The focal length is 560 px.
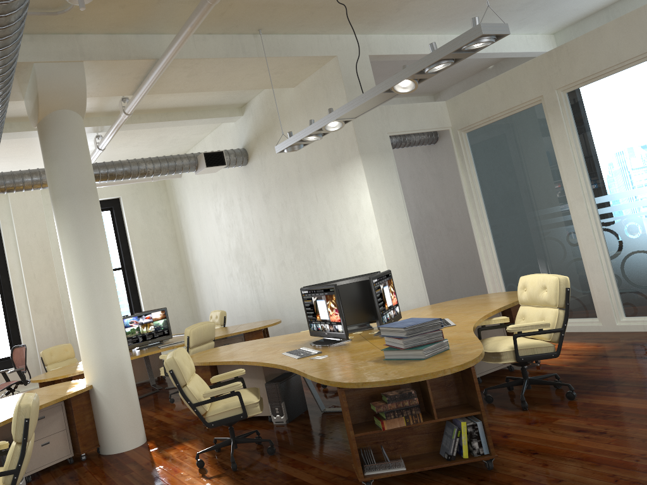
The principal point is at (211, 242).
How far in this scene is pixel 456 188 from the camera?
11.7 meters

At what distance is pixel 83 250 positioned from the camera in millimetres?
5985

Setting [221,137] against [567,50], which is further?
[221,137]

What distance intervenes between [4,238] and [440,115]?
883 centimetres

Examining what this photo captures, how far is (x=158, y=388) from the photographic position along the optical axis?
9.18m

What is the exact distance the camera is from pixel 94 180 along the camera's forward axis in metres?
6.27

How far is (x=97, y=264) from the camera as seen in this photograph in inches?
237

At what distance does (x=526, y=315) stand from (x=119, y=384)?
397cm

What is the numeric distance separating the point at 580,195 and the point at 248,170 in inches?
199

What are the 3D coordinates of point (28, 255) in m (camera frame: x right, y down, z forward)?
(-3.90, 0.28, 11.90)

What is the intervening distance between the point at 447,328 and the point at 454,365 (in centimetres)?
146

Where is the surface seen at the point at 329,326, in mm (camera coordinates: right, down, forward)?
(1112, 789, 5284)

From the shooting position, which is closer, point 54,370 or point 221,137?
point 54,370

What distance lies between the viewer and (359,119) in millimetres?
7440

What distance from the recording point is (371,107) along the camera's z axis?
18.0 feet

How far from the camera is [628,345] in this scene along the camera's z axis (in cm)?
585

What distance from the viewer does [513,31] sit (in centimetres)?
888

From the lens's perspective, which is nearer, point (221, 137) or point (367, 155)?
point (367, 155)

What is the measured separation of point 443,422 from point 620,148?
4492 mm

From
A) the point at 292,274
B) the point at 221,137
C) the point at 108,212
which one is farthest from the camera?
the point at 108,212

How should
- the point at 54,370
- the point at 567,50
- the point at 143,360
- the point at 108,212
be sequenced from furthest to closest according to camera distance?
the point at 108,212, the point at 143,360, the point at 54,370, the point at 567,50

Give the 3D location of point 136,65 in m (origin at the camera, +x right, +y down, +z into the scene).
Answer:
(-0.86, -2.02, 6.42)

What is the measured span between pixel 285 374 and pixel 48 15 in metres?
4.36
